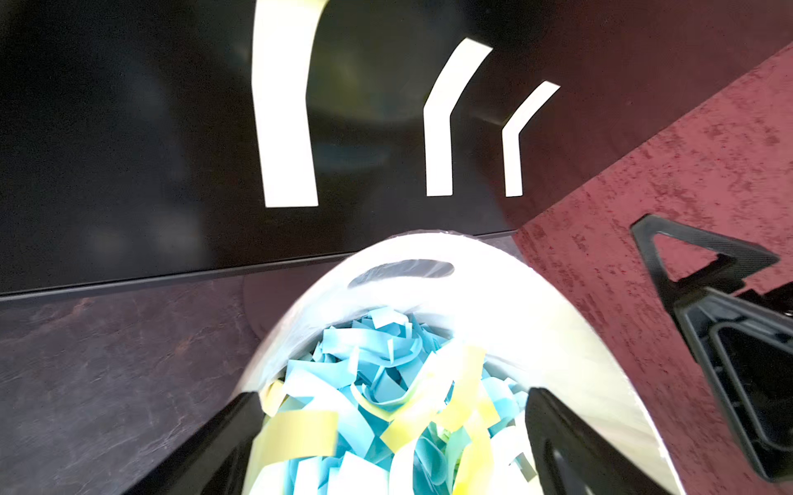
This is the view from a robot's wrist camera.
Left/right offset of the narrow yellow sticky note at pixel (271, 397) with respect to the end effector? A rough figure will do.
left 9 cm
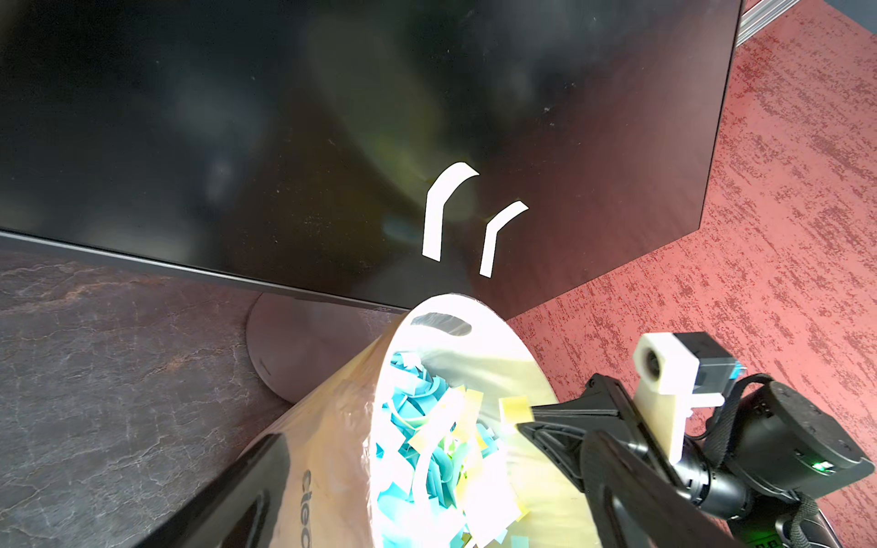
Left/right offset of the narrow yellow sticky note at pixel (516, 412) with respect to the end effector? A rough figure will do.
right 7 cm
